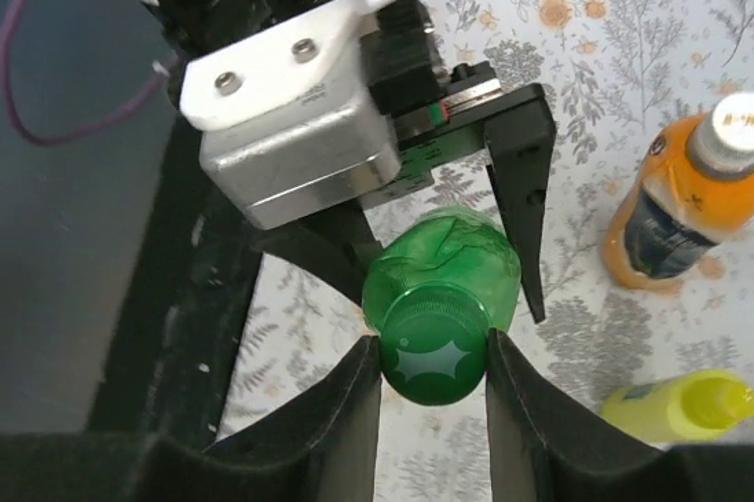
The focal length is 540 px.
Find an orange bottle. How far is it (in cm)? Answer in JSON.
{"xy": [705, 176], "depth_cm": 26.5}
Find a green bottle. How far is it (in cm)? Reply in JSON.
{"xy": [438, 345], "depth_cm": 13.6}
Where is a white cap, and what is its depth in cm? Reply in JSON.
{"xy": [740, 125], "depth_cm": 23.8}
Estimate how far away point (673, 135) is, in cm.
28.2
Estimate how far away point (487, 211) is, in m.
0.477
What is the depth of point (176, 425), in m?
0.462
